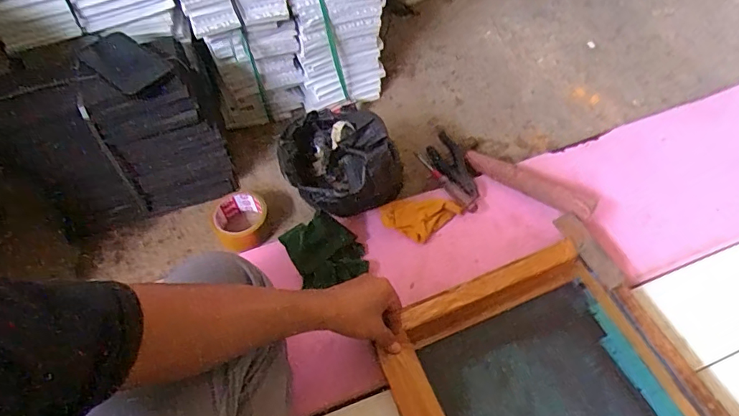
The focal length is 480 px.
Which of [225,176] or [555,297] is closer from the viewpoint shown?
[555,297]

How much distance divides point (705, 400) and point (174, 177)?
0.804m

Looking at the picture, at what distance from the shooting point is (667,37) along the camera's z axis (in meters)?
1.016

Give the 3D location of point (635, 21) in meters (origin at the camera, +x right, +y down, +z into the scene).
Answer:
(0.581, -0.409, 1.056)

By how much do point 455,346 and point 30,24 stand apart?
30.04 inches

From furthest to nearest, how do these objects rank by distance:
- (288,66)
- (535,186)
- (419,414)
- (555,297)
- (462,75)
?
(462,75) → (288,66) → (535,186) → (555,297) → (419,414)

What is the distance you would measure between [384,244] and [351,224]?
2.40 inches

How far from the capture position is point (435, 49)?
3.374 feet

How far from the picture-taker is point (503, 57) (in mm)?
1024

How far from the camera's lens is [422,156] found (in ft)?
2.858

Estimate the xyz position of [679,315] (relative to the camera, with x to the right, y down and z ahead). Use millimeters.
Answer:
(435, 152, 678)

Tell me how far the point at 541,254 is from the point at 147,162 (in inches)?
24.22

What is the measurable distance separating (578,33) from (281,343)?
0.919 meters

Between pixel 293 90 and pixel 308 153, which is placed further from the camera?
pixel 293 90

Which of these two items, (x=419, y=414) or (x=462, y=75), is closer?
(x=419, y=414)

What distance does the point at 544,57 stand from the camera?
101.8 centimetres

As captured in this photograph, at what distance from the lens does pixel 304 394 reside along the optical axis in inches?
24.35

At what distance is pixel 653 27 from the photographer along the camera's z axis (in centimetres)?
103.7

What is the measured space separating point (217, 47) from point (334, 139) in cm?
26.4

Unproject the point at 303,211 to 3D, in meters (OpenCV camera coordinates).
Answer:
(-0.109, 0.007, 0.804)

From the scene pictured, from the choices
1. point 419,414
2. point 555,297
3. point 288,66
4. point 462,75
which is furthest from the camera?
point 462,75

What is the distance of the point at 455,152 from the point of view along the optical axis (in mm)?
868

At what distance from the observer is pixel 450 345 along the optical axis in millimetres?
677
